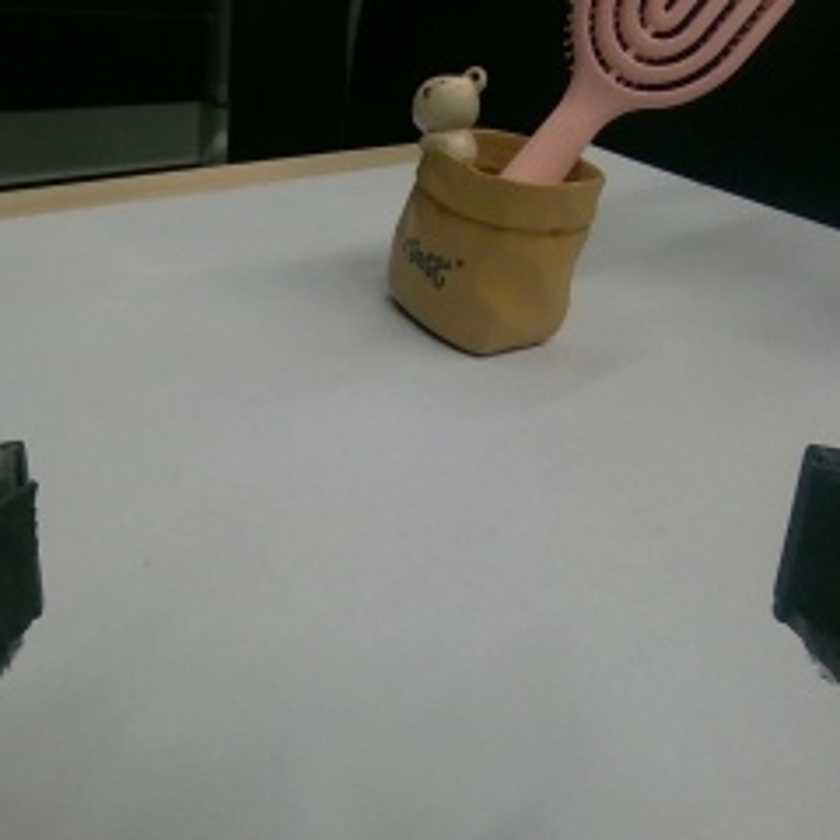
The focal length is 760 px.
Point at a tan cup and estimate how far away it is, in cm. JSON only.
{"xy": [491, 232], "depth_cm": 29.7}
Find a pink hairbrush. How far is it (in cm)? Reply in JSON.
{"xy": [656, 47], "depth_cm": 28.2}
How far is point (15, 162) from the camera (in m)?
1.642
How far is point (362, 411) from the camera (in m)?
0.281
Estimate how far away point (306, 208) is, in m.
0.457
